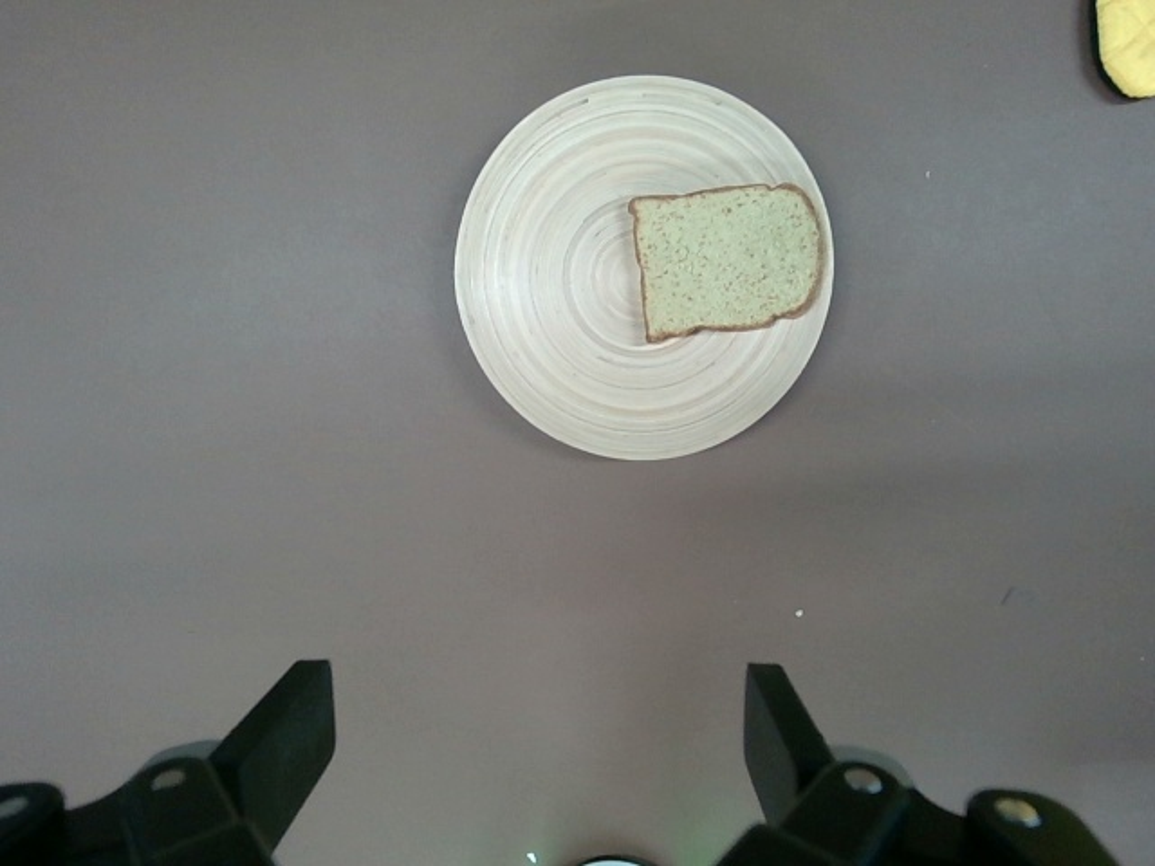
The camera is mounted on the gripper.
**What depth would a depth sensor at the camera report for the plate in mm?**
approx. 589 millimeters

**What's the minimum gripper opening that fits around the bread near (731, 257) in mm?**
approx. 143 millimeters

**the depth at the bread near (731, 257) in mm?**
approx. 554 millimeters

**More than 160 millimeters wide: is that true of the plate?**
yes

